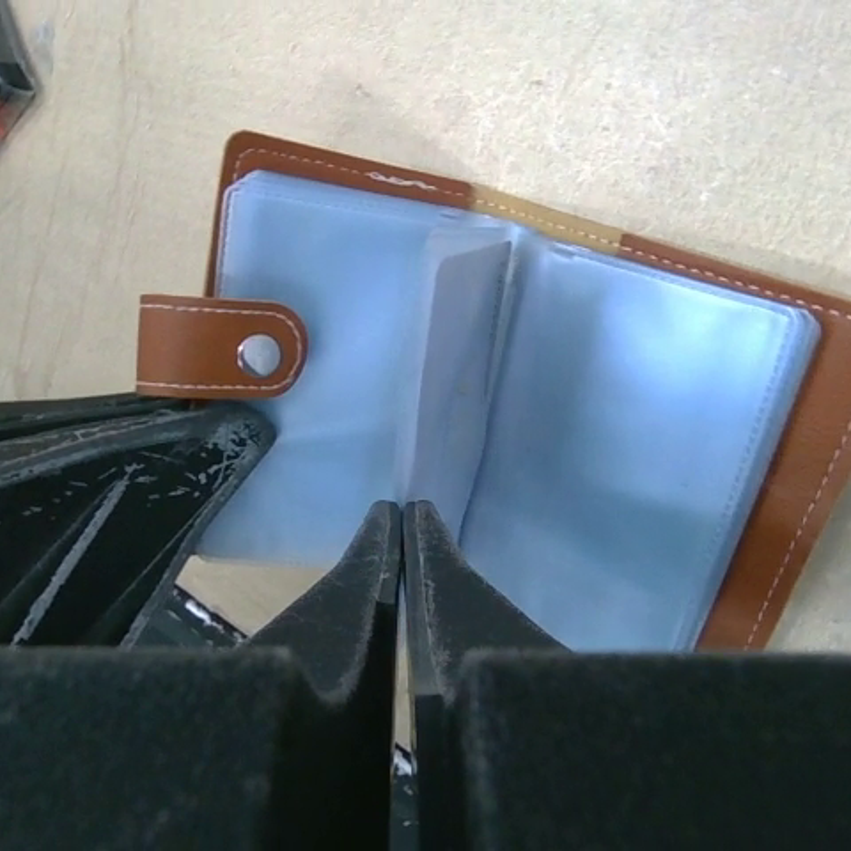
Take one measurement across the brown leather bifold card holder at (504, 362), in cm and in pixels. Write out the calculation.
Physical size ≈ 14.5 cm
Edge pixels: (141, 319), (837, 495)
Size in the image = √((837 - 141)² + (495 - 319)²) = 718 px
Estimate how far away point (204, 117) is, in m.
0.235
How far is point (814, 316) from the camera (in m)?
0.145
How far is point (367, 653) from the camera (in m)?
0.077
